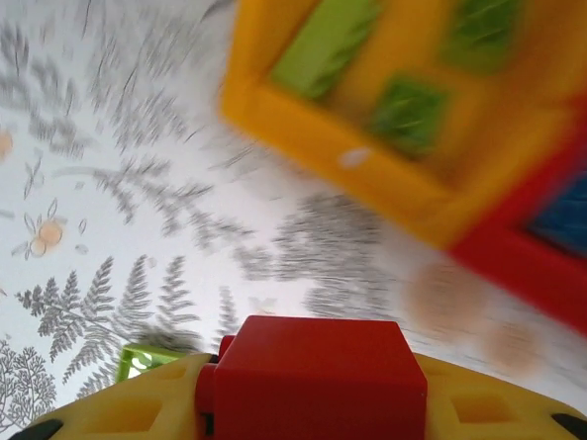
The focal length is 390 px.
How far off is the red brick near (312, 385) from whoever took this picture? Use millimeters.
68
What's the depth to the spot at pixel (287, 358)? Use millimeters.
75
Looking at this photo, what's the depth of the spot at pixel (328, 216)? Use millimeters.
204
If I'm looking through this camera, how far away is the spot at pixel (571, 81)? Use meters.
0.126
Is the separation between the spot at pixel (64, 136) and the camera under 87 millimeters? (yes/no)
No
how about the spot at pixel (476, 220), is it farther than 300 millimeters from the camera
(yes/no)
No
